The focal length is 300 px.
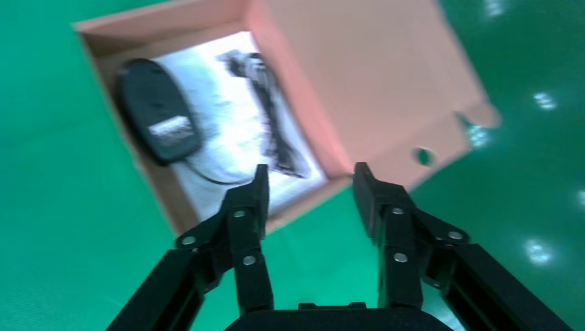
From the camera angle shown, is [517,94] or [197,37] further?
[517,94]

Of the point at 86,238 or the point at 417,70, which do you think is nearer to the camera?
the point at 86,238

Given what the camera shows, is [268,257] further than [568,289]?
No

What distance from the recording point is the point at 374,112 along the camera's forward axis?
14.03 inches

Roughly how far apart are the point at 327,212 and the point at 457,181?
0.235m

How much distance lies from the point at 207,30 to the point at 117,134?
0.159 meters

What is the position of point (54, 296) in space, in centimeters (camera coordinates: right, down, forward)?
(-21.0, 11.2, 26.1)

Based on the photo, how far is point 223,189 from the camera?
33.2cm

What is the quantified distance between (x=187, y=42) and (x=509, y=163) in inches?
21.49

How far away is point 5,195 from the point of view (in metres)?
0.265

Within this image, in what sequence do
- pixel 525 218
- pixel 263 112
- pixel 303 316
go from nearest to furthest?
1. pixel 303 316
2. pixel 263 112
3. pixel 525 218

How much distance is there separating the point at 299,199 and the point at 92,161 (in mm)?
220

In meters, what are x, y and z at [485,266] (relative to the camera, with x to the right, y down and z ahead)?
(0.058, 0.030, 0.091)

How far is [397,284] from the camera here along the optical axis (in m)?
0.086

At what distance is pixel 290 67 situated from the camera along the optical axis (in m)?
0.345

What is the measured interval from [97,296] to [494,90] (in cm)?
66.3

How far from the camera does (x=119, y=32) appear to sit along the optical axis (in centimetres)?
29.8

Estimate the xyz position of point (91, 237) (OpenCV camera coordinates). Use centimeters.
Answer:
(-19.1, 6.5, 28.0)

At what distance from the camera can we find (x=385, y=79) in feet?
1.213

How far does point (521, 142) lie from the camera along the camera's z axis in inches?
21.37

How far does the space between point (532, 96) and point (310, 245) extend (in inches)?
21.57

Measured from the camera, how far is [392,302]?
0.081 m

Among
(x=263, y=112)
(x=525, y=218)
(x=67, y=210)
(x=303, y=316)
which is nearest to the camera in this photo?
(x=303, y=316)
